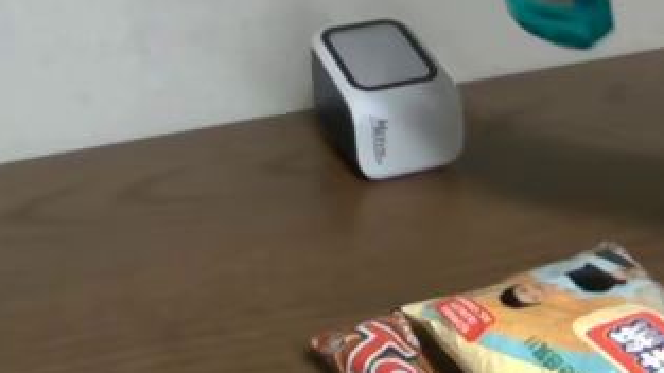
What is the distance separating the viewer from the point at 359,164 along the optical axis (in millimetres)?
509

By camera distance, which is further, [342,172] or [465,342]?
[342,172]

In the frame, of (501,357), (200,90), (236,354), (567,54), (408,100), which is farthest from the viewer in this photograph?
(567,54)

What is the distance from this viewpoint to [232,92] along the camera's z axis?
617 millimetres

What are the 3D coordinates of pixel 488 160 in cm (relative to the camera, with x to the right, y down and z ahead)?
(12.1, -2.0, 54.7)

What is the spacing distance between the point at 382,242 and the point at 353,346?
137 mm

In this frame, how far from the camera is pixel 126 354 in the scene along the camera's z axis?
35.9 centimetres

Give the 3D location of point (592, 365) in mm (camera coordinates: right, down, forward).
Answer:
(107, 74, 287)

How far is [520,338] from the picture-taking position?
305mm

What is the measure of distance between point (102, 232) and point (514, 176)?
302 mm

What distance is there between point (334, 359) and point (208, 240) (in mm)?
166

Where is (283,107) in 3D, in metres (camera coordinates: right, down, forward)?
(-0.046, -0.073, 0.640)

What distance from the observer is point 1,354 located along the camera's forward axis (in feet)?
1.184

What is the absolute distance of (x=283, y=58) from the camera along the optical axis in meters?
0.621

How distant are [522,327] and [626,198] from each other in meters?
0.223

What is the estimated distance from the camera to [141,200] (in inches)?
20.03

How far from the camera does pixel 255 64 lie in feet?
2.016

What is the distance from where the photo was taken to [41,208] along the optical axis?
19.80 inches

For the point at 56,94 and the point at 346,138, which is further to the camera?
the point at 56,94

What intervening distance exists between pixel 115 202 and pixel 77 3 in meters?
0.166

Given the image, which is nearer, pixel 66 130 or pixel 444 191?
pixel 444 191

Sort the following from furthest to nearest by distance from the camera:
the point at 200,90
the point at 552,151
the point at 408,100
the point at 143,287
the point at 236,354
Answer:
the point at 200,90, the point at 552,151, the point at 408,100, the point at 143,287, the point at 236,354

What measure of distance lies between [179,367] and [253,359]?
3.9 cm
